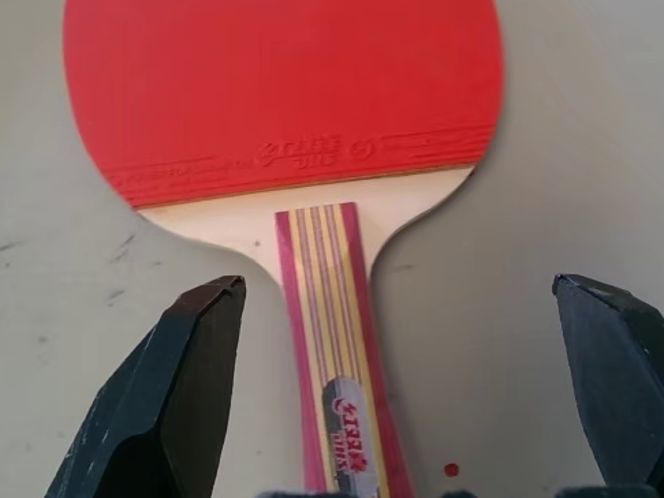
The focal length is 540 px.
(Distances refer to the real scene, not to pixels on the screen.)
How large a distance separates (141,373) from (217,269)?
9.0cm

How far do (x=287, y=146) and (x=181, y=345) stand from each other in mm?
98

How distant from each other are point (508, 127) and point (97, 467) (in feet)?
0.54

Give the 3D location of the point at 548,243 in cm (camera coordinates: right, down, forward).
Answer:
(7.2, -0.2, 17.6)

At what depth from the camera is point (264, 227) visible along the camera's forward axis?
0.17 metres

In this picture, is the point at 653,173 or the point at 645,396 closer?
the point at 645,396

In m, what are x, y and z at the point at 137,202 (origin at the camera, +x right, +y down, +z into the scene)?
(-0.061, -0.015, 0.172)

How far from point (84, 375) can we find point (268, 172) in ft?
0.28

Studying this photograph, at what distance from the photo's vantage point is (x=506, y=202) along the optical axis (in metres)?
0.18

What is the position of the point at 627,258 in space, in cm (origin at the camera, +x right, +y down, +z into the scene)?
(9.9, 0.3, 17.4)

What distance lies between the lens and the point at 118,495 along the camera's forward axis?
0.07m

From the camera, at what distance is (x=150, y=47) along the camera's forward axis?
0.19 m

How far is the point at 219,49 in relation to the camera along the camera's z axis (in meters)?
0.19

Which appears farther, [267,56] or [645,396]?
[267,56]

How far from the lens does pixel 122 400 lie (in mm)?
82

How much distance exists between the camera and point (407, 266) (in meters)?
0.17

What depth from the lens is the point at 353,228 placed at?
0.17 m

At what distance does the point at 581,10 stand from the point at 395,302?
0.14 meters

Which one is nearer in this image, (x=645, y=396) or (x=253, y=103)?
(x=645, y=396)

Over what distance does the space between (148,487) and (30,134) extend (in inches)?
6.05

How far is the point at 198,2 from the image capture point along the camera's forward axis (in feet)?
0.62
